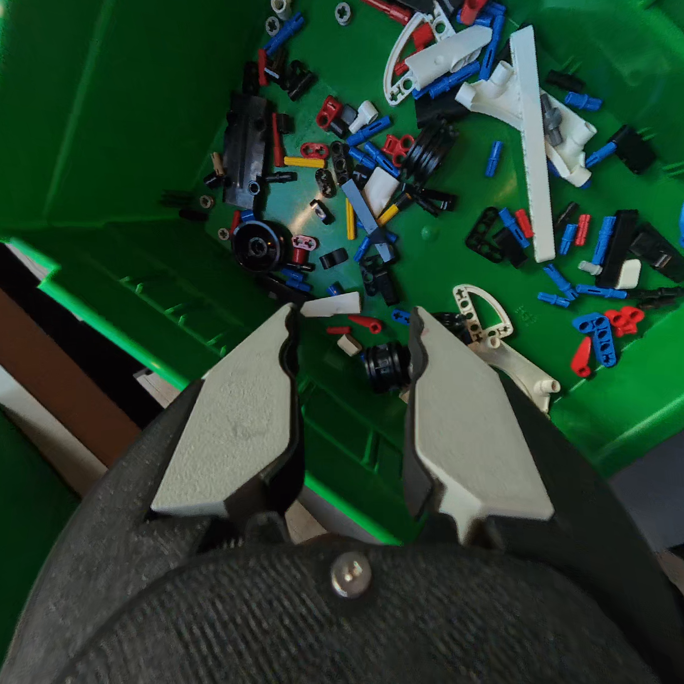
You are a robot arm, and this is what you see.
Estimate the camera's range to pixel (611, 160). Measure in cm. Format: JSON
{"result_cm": 16}
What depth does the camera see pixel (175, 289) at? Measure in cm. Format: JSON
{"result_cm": 17}
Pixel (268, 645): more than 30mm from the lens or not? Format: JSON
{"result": true}
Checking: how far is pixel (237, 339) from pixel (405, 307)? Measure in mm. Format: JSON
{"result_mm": 101}
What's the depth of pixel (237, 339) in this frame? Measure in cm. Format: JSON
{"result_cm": 17}
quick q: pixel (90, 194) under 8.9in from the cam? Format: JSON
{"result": true}
